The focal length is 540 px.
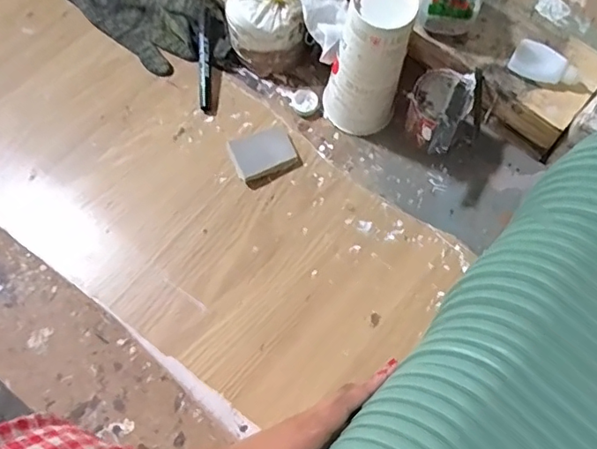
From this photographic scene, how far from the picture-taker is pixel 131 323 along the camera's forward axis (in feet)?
1.837

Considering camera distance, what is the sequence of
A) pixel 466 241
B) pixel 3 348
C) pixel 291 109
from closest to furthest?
pixel 3 348 → pixel 466 241 → pixel 291 109

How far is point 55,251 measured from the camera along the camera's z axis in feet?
1.954

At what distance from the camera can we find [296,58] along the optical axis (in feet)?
2.208

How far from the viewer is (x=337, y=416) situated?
44.7 cm

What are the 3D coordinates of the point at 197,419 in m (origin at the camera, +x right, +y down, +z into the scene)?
(-0.097, 0.190, 0.518)

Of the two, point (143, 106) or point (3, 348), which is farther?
point (143, 106)

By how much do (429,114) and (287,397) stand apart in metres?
0.329

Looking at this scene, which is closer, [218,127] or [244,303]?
[244,303]

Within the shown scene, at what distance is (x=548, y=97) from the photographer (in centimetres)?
57.8

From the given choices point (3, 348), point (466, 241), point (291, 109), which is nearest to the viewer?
point (3, 348)

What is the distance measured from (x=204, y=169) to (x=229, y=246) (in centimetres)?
9.7

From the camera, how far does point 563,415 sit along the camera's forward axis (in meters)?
0.399

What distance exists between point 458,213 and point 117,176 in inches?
15.24

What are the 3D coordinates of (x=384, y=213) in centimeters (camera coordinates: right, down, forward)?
(9.7, -1.1, 60.9)

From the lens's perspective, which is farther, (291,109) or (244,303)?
(291,109)

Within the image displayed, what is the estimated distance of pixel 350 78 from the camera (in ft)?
1.869

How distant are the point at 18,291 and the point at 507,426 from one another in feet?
1.606

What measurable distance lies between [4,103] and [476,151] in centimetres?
55.4

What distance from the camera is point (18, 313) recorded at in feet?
1.850

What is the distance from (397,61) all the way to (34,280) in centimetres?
43.3

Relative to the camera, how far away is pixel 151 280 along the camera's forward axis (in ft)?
1.905

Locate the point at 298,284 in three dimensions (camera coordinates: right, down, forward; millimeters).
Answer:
(1, 64, 573)
